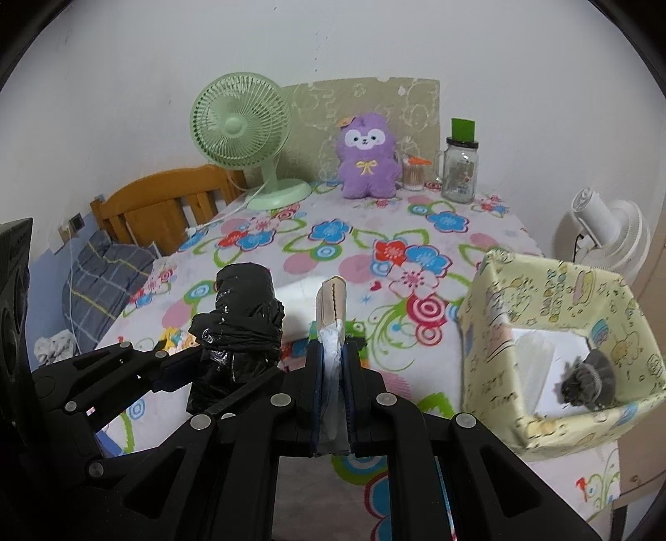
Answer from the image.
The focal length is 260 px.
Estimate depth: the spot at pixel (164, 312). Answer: 12.9 inches
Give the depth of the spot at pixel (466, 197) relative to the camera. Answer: 18.7 inches
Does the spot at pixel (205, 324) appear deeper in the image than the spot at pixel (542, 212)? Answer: nope
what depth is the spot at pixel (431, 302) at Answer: 11.3 inches
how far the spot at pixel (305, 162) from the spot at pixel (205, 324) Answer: 25.2 inches
